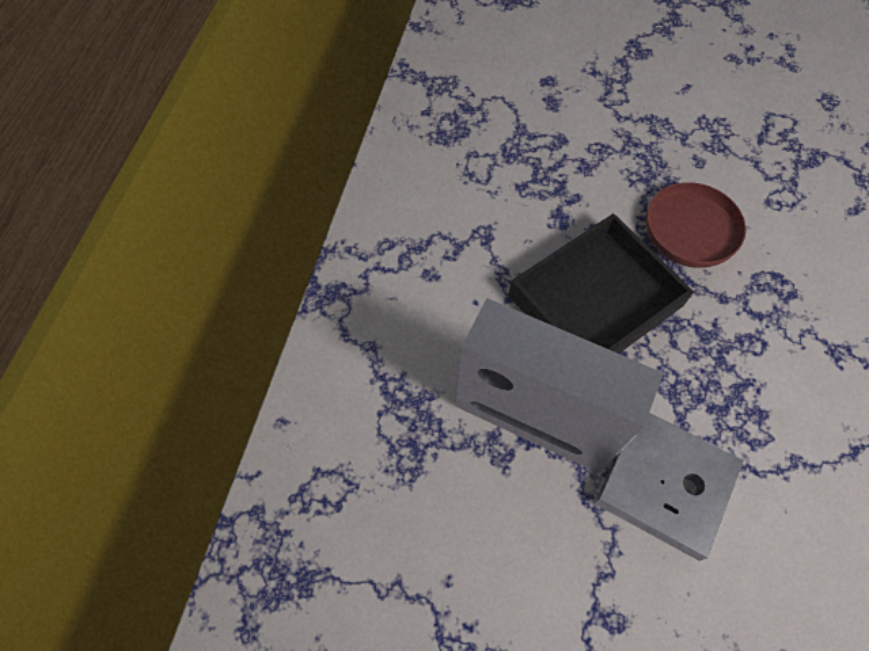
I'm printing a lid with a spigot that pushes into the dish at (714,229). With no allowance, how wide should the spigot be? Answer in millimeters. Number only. 124
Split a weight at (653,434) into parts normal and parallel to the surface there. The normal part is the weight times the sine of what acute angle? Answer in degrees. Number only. 90
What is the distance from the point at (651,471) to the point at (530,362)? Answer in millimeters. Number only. 221
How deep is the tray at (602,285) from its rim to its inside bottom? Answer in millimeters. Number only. 33
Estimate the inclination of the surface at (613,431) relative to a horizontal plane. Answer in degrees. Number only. 90
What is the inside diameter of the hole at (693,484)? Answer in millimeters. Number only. 24
